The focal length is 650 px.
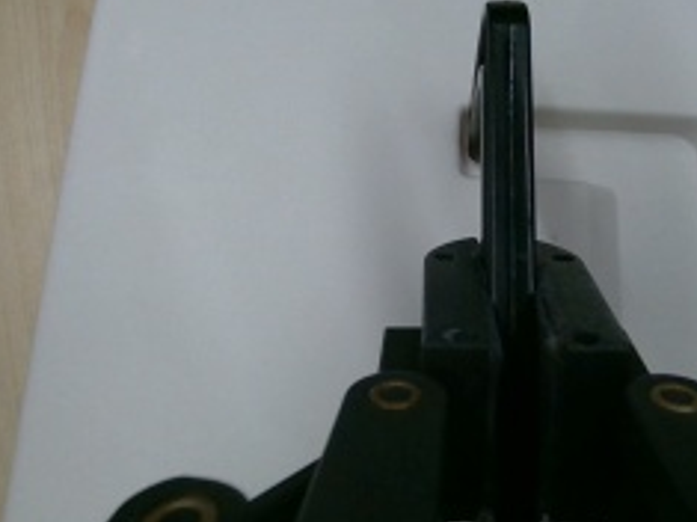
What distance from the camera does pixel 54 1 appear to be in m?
0.291

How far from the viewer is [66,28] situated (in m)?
0.287

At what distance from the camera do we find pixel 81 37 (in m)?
0.286

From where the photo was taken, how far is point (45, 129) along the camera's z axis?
0.276 meters

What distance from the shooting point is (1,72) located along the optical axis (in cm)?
28.3

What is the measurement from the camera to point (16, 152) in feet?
0.898

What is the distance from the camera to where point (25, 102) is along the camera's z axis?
0.916 ft

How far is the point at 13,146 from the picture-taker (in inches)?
10.80

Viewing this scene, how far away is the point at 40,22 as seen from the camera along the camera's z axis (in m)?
0.288
